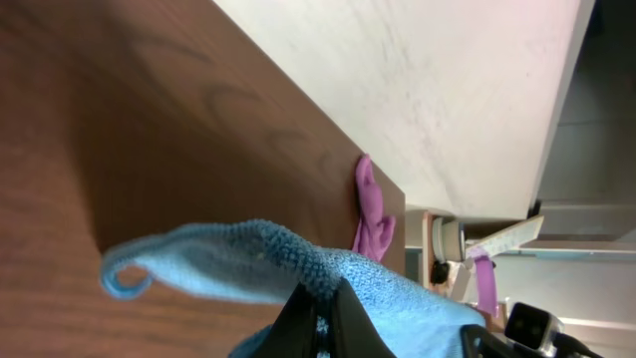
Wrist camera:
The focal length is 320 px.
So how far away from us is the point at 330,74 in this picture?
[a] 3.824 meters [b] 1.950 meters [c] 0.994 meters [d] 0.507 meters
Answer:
[d]
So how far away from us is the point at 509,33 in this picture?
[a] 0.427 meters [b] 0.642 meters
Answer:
[a]
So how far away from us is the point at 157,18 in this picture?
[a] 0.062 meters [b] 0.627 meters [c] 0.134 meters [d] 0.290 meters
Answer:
[d]
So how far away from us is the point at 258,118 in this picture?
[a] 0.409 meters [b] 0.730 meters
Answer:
[a]
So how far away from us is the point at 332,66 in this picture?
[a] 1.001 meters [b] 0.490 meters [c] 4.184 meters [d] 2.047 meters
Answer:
[b]
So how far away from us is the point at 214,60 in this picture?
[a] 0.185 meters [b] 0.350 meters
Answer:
[b]
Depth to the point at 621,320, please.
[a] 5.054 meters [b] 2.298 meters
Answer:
[b]
